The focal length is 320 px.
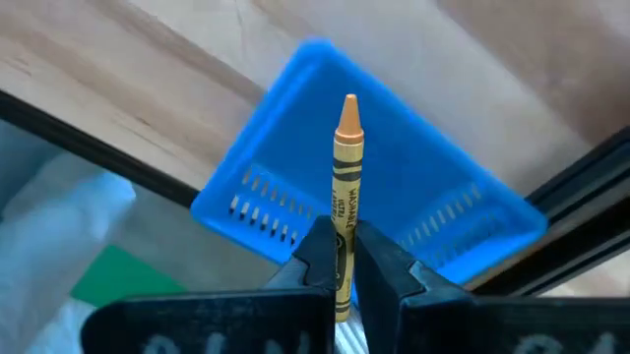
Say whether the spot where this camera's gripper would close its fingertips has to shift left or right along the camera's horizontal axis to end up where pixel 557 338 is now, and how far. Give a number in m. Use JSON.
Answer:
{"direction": "right", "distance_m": 0.018}

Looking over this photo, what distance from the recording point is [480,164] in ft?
0.689

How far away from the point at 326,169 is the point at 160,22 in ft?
0.412

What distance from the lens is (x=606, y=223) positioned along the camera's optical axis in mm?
210

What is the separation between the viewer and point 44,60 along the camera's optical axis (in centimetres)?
18.2

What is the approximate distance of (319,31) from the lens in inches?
6.58

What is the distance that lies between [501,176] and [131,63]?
24.1 centimetres

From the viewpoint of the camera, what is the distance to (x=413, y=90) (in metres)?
0.183

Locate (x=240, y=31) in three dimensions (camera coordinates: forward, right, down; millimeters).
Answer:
(169, -43, -78)

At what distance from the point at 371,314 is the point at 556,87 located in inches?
7.02

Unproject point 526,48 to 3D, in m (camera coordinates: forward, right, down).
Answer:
(0.167, 0.108, -0.068)

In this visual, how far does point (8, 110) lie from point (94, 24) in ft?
0.301

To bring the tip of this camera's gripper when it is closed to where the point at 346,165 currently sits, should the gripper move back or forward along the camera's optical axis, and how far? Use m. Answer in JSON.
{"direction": "back", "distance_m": 0.019}

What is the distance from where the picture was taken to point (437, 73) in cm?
17.7

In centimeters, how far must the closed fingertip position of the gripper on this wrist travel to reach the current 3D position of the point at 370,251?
2.9

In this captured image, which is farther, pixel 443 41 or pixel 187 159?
pixel 187 159

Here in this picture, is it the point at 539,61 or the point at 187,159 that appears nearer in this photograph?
the point at 539,61

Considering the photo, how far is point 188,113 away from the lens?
0.198 metres

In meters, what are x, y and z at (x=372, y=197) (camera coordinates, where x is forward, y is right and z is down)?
(0.222, 0.036, 0.013)

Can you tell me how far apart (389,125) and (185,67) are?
12.2cm

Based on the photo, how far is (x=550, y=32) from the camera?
0.162 metres

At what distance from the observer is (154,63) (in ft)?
0.592

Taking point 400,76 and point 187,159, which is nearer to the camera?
point 400,76

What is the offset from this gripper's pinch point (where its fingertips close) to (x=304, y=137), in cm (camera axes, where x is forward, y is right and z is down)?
(9.1, -2.1, -4.4)

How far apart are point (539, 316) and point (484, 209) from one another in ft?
0.529
